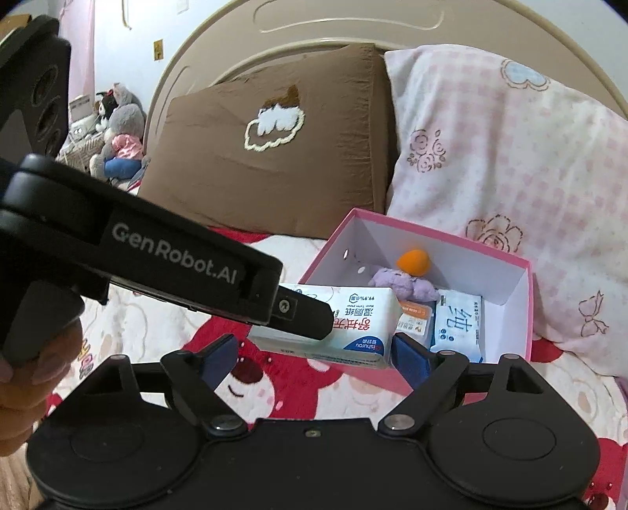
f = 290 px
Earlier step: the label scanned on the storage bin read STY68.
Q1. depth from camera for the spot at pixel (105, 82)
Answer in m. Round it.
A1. 1.02

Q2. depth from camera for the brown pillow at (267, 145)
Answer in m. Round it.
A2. 0.50

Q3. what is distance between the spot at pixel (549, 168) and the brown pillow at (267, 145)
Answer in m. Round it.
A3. 0.47

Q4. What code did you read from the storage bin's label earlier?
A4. The storage bin's label read STY68.

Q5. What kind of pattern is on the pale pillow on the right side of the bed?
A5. It has a soft pink checked pattern with flower designs on it.

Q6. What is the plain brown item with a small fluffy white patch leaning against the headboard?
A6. It is a pillow.

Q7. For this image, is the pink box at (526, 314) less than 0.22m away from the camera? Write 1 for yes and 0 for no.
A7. 0

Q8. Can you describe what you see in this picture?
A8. A black gripper labelled GenRobot.AI holds a white packet in front of an open pink box of small items on a bed with pillows and a red and white cover.

